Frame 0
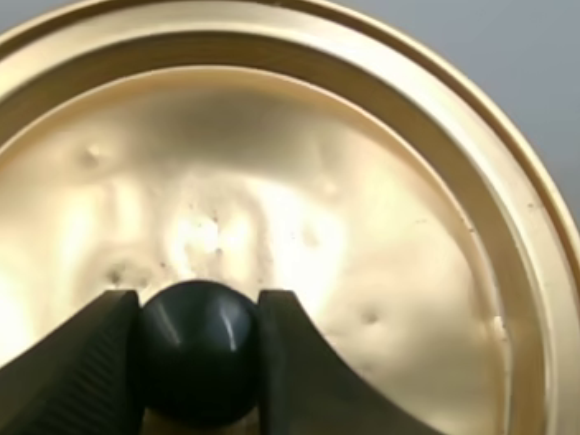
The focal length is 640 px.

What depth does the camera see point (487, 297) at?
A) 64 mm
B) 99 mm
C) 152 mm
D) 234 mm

C

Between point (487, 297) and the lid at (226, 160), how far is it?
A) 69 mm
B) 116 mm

A

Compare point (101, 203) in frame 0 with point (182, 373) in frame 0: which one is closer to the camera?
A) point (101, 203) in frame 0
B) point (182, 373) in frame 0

B

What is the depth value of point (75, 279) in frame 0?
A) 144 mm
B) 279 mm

A

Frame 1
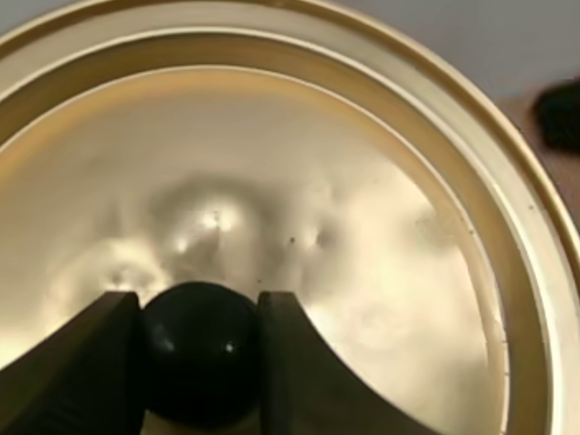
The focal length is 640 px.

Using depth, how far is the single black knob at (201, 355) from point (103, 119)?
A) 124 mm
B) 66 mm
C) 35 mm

B

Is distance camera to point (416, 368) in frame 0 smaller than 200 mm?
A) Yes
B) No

A

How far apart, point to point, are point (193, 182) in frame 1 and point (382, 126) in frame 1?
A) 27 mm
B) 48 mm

B

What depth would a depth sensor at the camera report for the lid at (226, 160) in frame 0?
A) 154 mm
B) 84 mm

A

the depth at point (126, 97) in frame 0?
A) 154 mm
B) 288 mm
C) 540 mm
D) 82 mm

A

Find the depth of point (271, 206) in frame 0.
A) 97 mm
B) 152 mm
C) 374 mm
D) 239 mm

B

